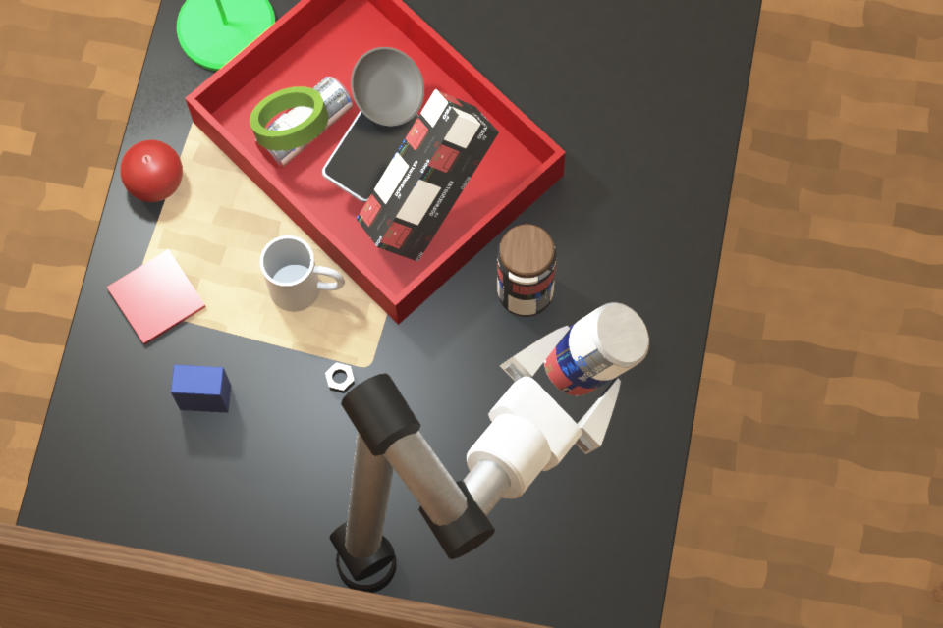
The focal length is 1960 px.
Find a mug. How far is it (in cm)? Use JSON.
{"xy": [295, 274], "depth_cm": 254.6}
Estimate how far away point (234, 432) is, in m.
2.481
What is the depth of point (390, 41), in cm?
265.9
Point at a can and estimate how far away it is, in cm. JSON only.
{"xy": [597, 349], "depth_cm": 210.3}
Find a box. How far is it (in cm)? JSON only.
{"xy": [426, 176], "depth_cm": 243.8}
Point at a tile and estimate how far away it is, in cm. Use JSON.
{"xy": [156, 296], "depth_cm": 253.3}
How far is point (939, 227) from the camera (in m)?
3.525
